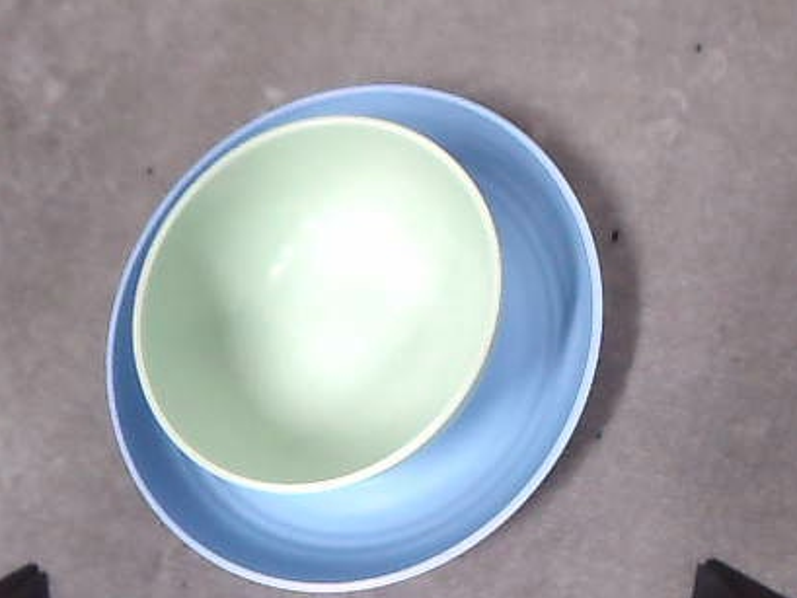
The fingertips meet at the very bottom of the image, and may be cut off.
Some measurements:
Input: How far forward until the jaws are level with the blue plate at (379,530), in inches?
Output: Around 7.1 inches
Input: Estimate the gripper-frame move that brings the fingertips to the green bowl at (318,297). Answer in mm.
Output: Left 22 millimeters, down 27 millimeters, forward 246 millimeters
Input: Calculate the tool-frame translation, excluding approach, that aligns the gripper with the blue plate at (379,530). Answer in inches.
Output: Right 0.1 inches, down 3.9 inches
